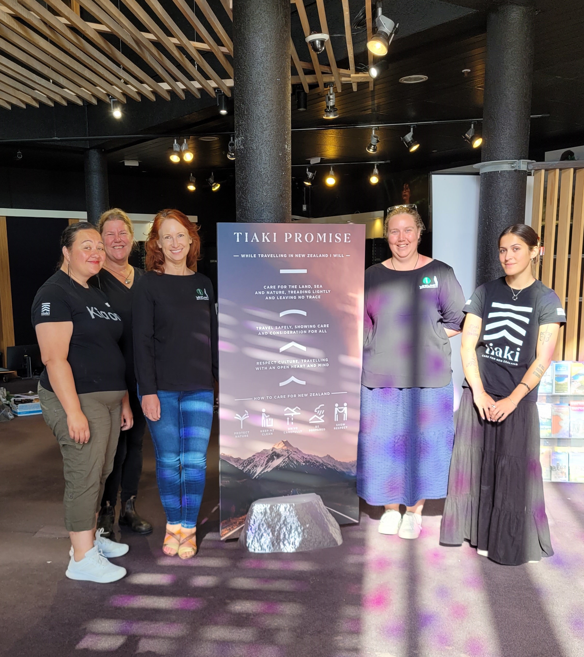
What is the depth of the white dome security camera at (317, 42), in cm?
340.8
